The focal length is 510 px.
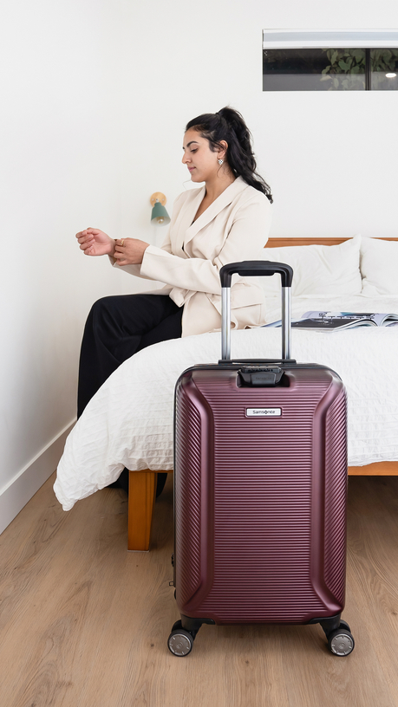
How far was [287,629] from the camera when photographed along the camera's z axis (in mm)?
1080

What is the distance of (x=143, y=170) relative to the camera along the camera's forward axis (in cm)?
321

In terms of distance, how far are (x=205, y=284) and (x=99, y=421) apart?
21.7 inches

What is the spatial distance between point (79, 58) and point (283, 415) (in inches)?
84.9

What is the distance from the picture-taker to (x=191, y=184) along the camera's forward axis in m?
3.16

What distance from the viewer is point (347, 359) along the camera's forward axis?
1.24 m

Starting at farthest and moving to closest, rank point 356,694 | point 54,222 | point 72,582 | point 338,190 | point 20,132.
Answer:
point 338,190
point 54,222
point 20,132
point 72,582
point 356,694

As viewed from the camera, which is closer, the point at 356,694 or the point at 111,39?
the point at 356,694

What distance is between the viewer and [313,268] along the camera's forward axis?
106 inches

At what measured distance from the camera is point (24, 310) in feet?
5.76

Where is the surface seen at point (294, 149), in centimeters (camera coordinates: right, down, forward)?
(59, -125, 315)

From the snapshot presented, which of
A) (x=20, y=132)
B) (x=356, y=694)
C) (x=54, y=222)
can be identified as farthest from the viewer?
(x=54, y=222)

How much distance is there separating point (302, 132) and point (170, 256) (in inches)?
80.2

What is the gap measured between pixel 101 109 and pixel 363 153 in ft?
5.19

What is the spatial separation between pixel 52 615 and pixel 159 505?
0.62 meters

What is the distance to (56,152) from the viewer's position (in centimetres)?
206

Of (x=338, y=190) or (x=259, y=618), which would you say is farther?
(x=338, y=190)

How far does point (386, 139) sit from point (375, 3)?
81 cm

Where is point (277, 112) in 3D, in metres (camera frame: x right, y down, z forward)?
(0.48, -1.48, 3.14)

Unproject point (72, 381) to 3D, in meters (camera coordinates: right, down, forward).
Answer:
(-0.59, 0.13, 2.41)

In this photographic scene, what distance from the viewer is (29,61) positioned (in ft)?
5.62

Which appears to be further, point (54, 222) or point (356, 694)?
point (54, 222)

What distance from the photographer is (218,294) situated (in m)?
1.60
